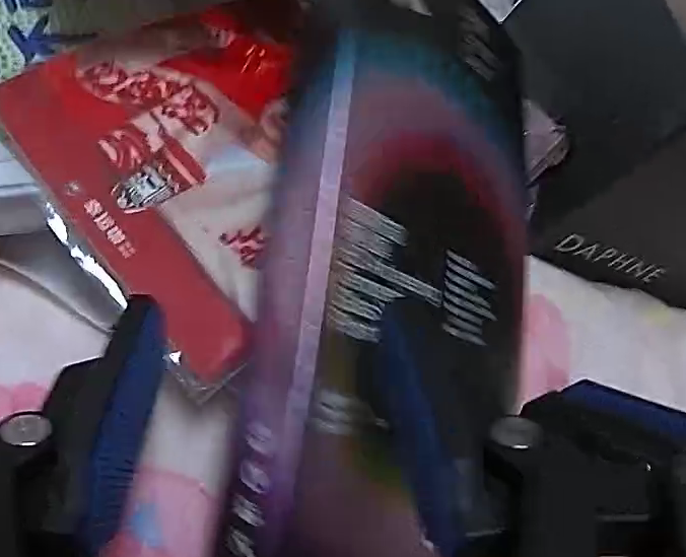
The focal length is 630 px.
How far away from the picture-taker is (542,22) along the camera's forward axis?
27.7cm

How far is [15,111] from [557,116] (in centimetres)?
21.6

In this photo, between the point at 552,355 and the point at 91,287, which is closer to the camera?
the point at 91,287

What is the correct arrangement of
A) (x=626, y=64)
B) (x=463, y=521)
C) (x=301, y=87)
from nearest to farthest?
(x=463, y=521)
(x=301, y=87)
(x=626, y=64)

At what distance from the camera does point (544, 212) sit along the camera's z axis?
0.253 meters

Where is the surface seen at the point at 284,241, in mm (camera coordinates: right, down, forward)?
(-13, -8, 136)

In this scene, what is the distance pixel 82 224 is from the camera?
13.1 centimetres

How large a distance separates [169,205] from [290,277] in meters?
0.036

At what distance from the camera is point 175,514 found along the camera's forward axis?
14.2 cm

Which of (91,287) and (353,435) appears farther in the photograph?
(91,287)

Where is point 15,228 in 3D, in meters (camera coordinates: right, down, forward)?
(-0.079, -0.010, 0.137)

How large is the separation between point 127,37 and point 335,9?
2.41 inches

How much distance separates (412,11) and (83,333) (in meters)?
0.128

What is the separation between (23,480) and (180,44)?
0.138m

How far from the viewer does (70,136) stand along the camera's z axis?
13.8 cm

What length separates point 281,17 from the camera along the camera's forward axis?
0.643ft

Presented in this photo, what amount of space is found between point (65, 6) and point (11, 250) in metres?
0.082

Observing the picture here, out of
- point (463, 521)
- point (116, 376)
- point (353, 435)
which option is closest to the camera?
point (463, 521)

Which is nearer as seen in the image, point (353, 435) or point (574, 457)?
point (574, 457)

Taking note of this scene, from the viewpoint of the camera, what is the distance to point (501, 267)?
173 mm

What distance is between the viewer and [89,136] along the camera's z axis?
0.460 feet

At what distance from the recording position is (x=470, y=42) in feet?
0.611

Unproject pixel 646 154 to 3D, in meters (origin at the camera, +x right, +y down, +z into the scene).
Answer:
(0.113, -0.040, 0.209)
